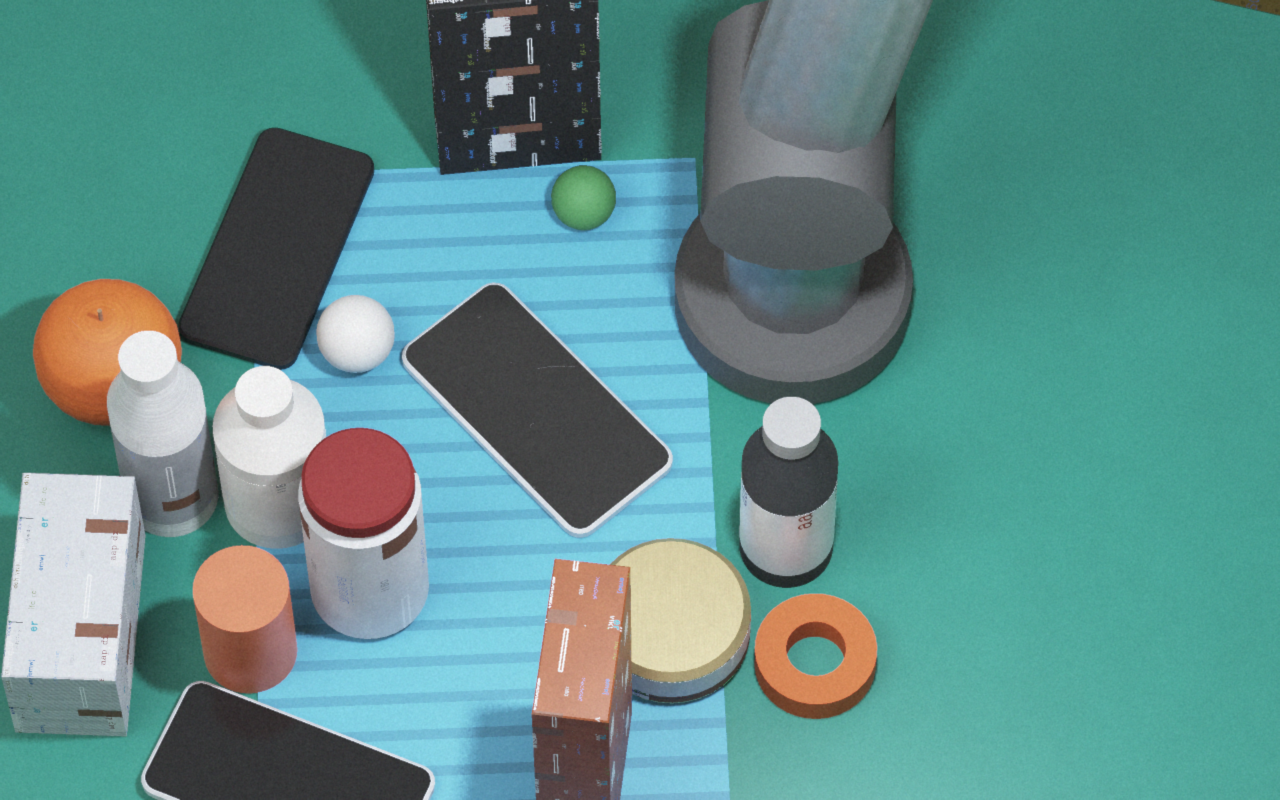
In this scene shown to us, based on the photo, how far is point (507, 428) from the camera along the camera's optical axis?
300.8cm

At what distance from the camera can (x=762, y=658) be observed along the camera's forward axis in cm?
293.2

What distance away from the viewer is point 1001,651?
9.693 ft

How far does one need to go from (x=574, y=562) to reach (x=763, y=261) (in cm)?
21.9

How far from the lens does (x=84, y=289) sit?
9.785 ft

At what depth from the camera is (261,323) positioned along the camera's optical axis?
3039mm

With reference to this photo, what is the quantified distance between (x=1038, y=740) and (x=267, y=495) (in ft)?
1.412

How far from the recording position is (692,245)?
3.030 meters

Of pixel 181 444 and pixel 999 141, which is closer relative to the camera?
pixel 181 444

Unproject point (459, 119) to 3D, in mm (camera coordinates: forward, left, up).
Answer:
(3040, 100, 155)

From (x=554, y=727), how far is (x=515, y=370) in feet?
1.072

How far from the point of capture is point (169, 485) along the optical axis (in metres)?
2.934

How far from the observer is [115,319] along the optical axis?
116.81 inches

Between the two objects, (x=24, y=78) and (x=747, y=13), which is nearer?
(x=747, y=13)

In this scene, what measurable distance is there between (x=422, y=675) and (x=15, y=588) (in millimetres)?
224

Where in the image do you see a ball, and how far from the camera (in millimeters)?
(583, 197), 3046 millimeters

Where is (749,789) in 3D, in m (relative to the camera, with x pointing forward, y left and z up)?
(2.917, -0.058, -0.206)

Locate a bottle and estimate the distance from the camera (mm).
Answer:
[265, 454], 2900 mm
